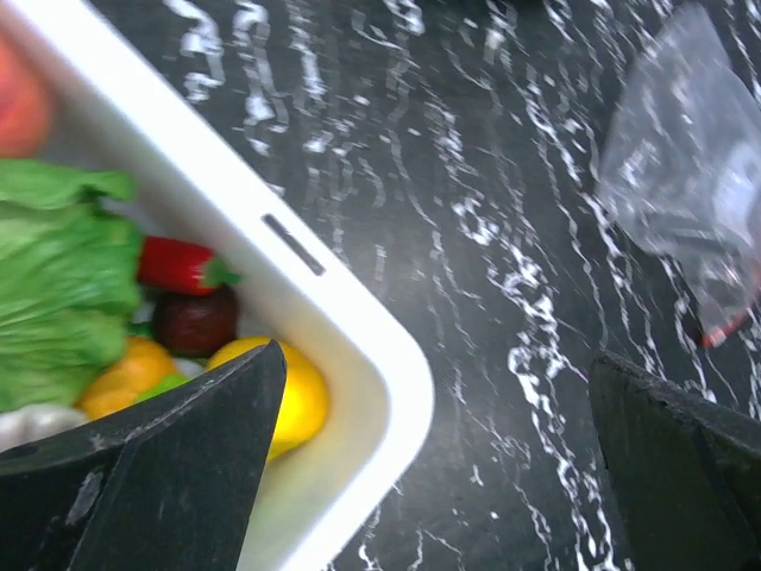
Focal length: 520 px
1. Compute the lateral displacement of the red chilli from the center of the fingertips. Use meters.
About 0.140 m left, I think.
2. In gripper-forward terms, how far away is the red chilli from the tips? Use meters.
0.106 m more.
